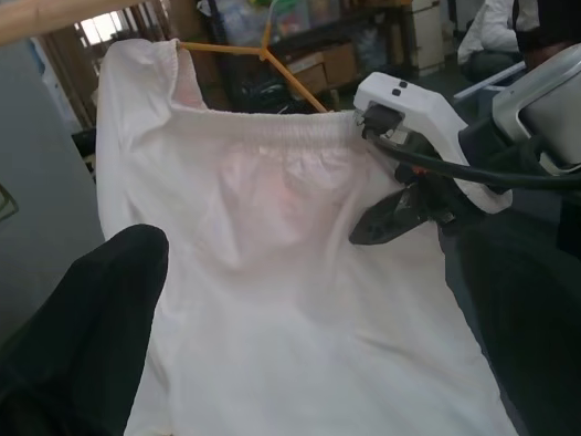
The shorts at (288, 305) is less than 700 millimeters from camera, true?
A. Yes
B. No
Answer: A
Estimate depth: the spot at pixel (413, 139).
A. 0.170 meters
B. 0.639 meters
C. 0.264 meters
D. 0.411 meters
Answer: C
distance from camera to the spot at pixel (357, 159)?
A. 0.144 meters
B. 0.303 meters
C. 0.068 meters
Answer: B
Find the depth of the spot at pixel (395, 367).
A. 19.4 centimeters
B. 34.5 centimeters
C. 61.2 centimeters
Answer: B
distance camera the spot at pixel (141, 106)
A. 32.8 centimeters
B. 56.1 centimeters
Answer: A
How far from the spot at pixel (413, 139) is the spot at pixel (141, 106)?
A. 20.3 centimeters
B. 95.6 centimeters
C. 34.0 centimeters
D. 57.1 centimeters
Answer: A
